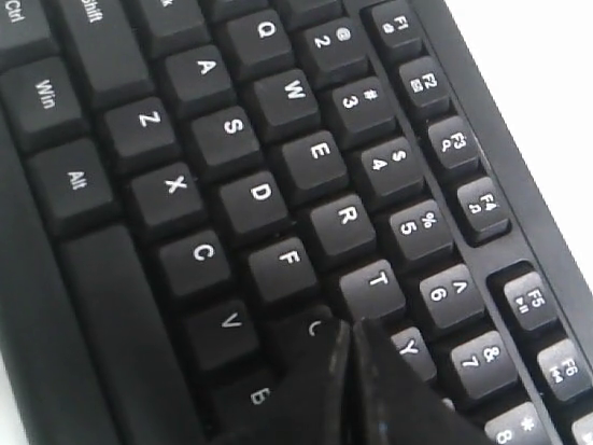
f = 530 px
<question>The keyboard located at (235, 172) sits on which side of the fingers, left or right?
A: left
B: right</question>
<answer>A</answer>
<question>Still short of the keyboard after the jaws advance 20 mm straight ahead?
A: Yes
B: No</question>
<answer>A</answer>
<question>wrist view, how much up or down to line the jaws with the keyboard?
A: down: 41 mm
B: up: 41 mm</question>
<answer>B</answer>
